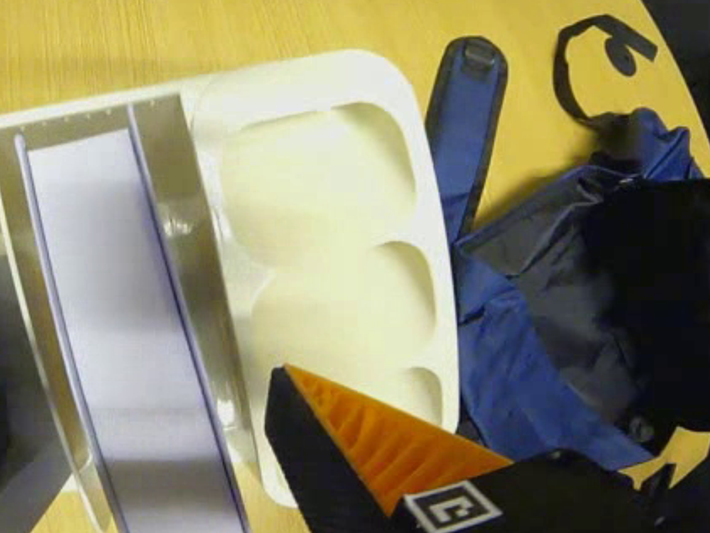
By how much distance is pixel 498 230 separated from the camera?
0.403 metres

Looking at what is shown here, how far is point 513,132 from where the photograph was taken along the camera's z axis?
47.5 centimetres

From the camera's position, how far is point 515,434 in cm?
40.5

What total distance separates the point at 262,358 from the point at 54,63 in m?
0.311

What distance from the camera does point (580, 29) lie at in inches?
21.38

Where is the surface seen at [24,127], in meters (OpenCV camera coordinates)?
(-0.121, -0.057, 0.163)

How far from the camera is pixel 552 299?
0.423 metres

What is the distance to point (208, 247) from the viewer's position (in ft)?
0.696

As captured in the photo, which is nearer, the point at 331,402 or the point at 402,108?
the point at 331,402

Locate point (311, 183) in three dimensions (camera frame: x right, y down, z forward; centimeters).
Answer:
(-1.8, -3.9, 22.0)

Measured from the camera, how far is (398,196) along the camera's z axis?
0.234 m

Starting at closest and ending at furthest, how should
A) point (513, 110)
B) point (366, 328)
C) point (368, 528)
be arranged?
1. point (368, 528)
2. point (366, 328)
3. point (513, 110)

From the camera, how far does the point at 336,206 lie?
0.224 meters

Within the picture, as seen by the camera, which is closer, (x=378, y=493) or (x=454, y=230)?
(x=378, y=493)

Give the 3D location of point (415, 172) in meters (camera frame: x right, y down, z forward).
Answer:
(0.028, -0.044, 0.232)

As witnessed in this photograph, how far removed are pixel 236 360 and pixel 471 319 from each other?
0.706ft

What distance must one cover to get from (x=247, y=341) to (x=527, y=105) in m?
0.404

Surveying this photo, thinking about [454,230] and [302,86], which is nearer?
[302,86]

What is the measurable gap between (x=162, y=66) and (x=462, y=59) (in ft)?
0.903

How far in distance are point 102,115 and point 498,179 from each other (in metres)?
0.360

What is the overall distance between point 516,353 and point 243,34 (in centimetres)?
36.4

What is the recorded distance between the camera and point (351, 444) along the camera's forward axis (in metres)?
0.118

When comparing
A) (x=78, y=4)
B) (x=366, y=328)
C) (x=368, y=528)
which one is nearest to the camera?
(x=368, y=528)
